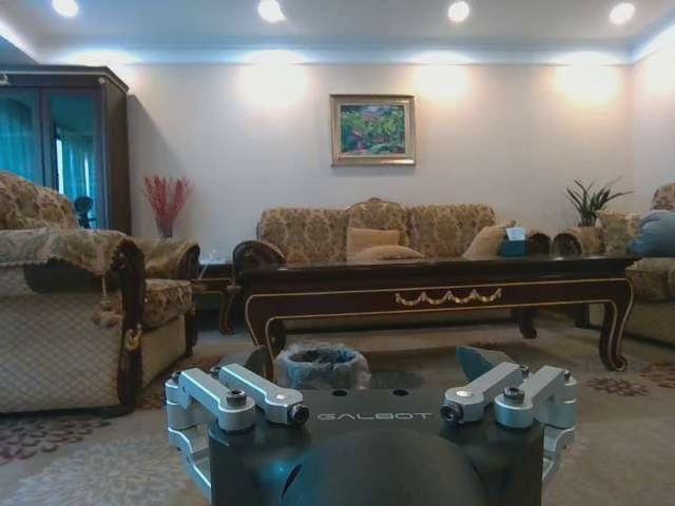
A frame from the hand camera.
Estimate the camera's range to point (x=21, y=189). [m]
approx. 1.944 m
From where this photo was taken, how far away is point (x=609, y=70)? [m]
approx. 4.242 m
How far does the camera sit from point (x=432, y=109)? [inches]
approx. 159.7 in
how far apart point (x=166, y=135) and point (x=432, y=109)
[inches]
approx. 100.1 in
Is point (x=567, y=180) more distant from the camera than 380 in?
no
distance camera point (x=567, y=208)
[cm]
approx. 418.5 cm
